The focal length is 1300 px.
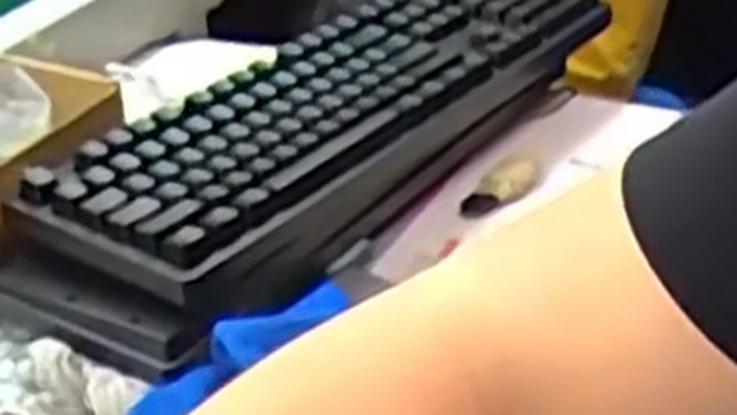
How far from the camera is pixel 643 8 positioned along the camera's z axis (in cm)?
120.8

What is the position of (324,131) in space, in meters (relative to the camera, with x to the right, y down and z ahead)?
(-0.025, -0.042, 0.730)

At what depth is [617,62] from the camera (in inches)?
47.52

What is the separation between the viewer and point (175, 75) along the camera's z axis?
100.2cm

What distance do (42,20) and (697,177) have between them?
2.198 ft

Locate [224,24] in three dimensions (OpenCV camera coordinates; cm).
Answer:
(-12.5, -15.9, 112.2)

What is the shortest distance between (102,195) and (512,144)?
28.9 centimetres

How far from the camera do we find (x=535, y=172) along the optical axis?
815mm

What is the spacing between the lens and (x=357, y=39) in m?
0.84

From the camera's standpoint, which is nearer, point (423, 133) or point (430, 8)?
point (423, 133)

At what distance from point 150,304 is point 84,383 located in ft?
0.16

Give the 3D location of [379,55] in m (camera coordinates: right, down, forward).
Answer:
(0.007, -0.096, 0.822)

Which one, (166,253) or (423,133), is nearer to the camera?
(166,253)

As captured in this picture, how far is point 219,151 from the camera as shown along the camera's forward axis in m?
0.70

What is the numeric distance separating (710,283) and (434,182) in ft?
1.63

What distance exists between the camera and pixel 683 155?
31.6 centimetres

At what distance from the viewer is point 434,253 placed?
753mm

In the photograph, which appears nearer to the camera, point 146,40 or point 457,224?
point 457,224

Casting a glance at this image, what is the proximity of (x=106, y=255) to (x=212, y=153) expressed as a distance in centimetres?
9.0

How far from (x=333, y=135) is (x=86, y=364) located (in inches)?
7.59

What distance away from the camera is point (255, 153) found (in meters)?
0.70

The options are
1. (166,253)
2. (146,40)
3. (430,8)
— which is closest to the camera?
(166,253)

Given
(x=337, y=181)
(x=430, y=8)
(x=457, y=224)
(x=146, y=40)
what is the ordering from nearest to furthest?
(x=337, y=181), (x=457, y=224), (x=430, y=8), (x=146, y=40)
